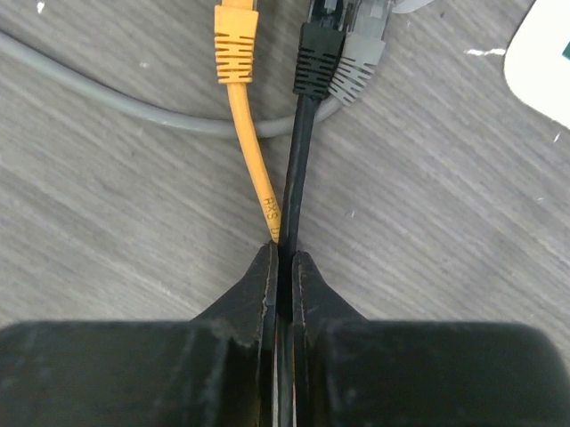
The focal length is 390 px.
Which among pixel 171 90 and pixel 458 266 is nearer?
pixel 171 90

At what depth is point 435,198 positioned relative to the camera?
15.0cm

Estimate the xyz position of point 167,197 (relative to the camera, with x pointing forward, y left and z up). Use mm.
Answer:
(145, 44, 6)

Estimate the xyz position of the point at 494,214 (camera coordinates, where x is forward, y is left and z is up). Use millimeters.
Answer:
(153, -85, -1)

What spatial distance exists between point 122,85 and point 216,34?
0.133 feet

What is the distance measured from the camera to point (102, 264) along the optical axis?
149mm

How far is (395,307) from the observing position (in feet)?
0.526

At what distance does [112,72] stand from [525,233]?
6.72 inches

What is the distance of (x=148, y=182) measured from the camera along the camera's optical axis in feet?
0.469

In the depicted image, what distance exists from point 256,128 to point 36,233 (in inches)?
3.60

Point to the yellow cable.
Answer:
[248, 133]

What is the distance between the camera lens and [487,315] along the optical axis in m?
0.164

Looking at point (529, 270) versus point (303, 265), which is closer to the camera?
point (303, 265)

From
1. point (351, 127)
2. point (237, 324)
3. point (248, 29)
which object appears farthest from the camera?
point (351, 127)

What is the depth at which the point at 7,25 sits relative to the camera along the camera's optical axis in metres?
0.129

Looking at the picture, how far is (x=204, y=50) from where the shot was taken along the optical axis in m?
0.133

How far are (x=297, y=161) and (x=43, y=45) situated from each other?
94mm

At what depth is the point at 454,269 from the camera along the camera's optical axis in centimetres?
15.8
